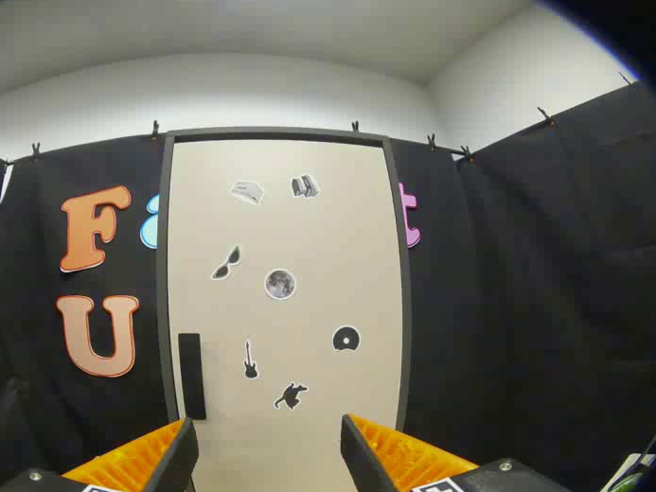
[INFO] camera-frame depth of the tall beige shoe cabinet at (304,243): 44.3 centimetres
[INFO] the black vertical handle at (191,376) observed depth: 33.1 centimetres
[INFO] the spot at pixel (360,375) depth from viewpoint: 42.3 centimetres
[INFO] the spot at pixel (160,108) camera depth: 108.0 centimetres
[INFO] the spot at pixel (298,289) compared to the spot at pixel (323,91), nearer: the spot at pixel (298,289)
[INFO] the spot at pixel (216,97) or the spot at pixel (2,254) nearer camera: the spot at pixel (2,254)
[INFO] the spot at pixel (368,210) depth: 48.2 centimetres
